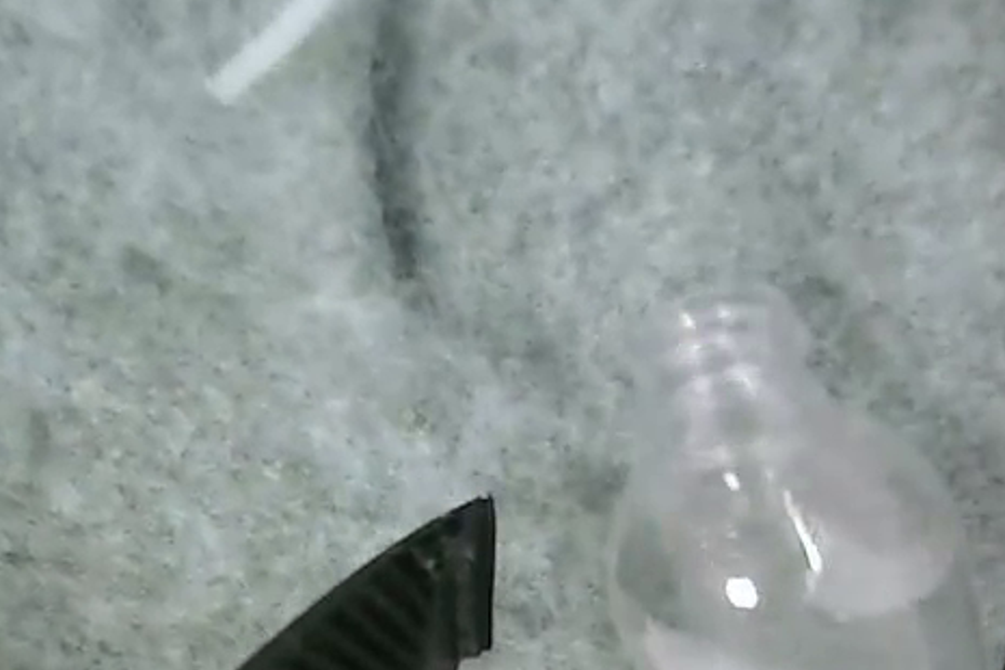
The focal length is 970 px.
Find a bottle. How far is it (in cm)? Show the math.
Pixel: (794, 599)
Edges: (617, 623), (961, 560)
Size in pixels = √((961 - 617)² + (623 - 560)²) = 350 px
Actual size ≈ 5.1 cm
Depth = focal length · actual size / size in pixels = 970 · 5.1 / 350 = 14.1 cm
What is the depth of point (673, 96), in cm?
11.6
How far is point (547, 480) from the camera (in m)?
0.140
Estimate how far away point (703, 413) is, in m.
0.133
